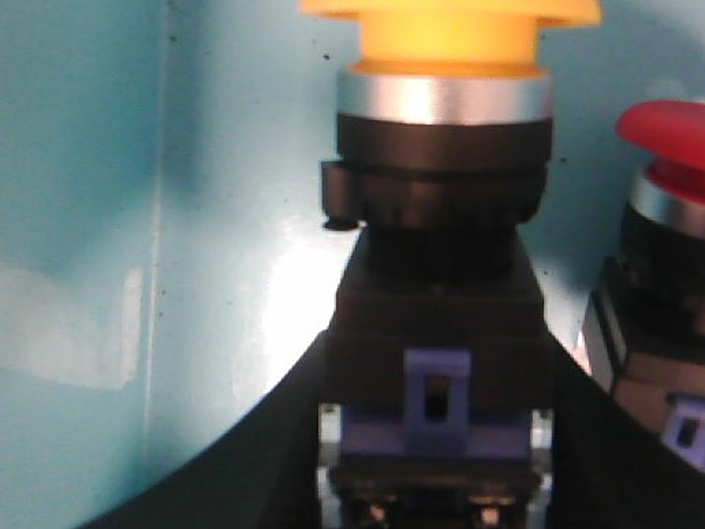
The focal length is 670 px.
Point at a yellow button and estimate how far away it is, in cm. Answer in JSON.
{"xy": [429, 18], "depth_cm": 8.3}
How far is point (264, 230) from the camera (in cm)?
16.0
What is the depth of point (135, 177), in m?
0.15
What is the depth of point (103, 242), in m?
0.14
